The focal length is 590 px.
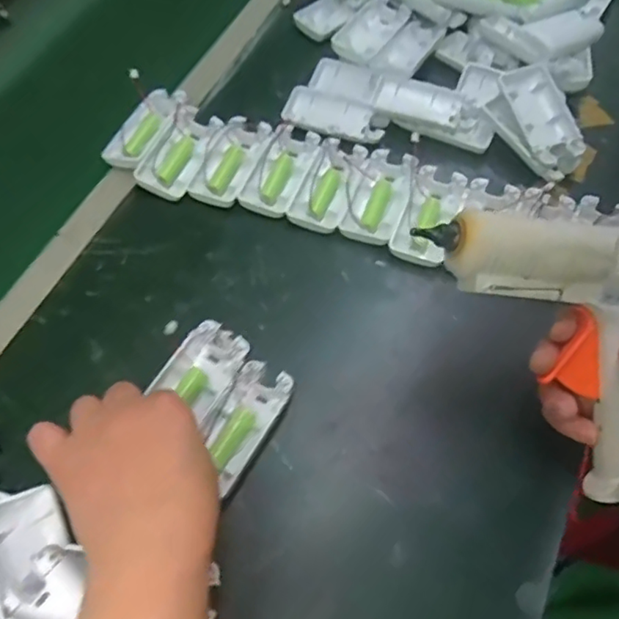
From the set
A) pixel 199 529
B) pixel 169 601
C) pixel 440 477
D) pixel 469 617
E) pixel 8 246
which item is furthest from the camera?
pixel 8 246

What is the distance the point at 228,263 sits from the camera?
482 mm

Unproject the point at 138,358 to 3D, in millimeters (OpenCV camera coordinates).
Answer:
(-128, 37, 440)

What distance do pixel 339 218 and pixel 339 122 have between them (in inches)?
4.45

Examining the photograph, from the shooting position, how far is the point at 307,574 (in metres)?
0.37

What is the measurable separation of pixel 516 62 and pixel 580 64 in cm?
6.0

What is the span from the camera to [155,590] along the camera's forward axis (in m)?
0.26

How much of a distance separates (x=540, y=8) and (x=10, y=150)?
54.8 cm

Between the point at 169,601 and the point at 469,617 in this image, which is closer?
the point at 169,601

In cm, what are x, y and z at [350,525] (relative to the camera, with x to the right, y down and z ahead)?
(2.7, 14.2, 38.4)

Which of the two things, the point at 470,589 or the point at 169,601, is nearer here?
the point at 169,601

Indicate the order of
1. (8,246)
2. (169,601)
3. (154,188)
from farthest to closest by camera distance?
(8,246), (154,188), (169,601)

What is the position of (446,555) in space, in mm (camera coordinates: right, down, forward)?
(88, 158, 375)

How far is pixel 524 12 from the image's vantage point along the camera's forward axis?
1.900 ft

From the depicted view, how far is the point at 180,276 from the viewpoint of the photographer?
475 mm

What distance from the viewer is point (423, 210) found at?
50.0cm

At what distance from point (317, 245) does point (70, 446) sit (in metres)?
0.25

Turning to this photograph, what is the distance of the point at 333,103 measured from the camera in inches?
21.80

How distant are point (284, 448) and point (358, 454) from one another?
0.171 ft

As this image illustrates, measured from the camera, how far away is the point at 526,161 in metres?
0.51

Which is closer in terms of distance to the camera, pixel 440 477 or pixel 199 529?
pixel 199 529

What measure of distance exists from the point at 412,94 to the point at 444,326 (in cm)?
23.9

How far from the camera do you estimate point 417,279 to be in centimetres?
47.3
